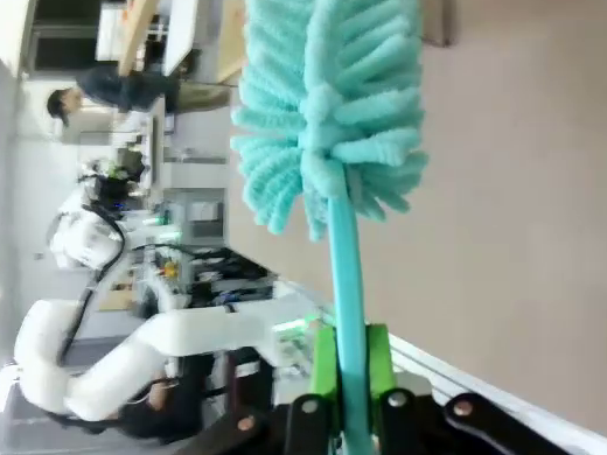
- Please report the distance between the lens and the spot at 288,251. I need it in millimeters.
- 880 millimeters
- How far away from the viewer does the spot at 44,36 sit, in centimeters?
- 503.1 centimeters
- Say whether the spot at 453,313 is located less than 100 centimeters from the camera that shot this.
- Yep
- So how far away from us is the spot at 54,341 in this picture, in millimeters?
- 895 millimeters
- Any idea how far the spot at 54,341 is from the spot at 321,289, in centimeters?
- 67.7 centimeters
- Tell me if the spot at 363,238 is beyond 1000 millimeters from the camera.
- Nope
